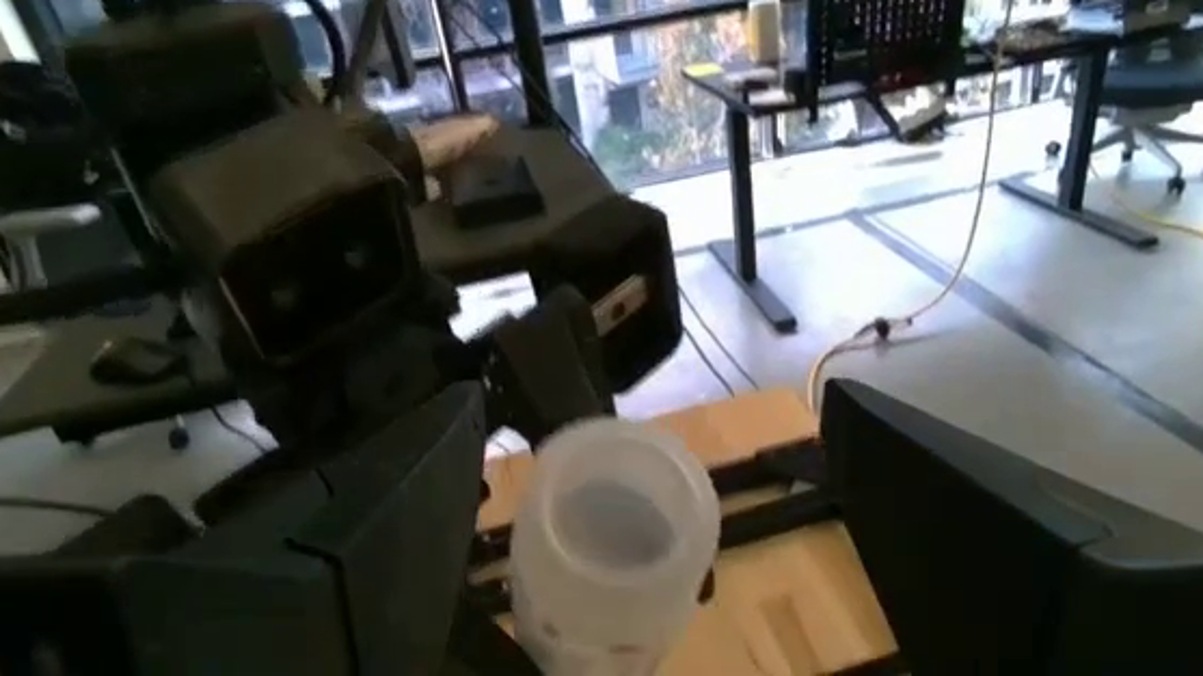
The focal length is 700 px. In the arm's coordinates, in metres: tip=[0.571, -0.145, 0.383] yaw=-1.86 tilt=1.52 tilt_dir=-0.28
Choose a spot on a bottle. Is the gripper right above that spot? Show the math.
Bottle: pixel (618, 517)
Spot straight below the gripper: (679, 529)
Error right in the picture: about -0.010 m
Error up in the picture: about 0.003 m
Picture right, in the arm's axes = (cos(yaw), sin(yaw)) = (cos(-1.86), sin(-1.86)) = (-0.285, -0.958)
Picture up, in the arm's axes = (-sin(yaw), cos(yaw)) = (0.958, -0.285)
Move = error right * picture right + error up * picture up = -0.010 * (-0.285, -0.958) + 0.003 * (0.958, -0.285) = (0.006, 0.009) m
New position = tip + move = (0.571, -0.145) + (0.006, 0.009) = (0.577, -0.136) m
Length of the move = sqrt(0.006^2 + 0.009^2) = 0.011 m
Lined up (within 0.02 m)? 0.011 < 0.02, so yes
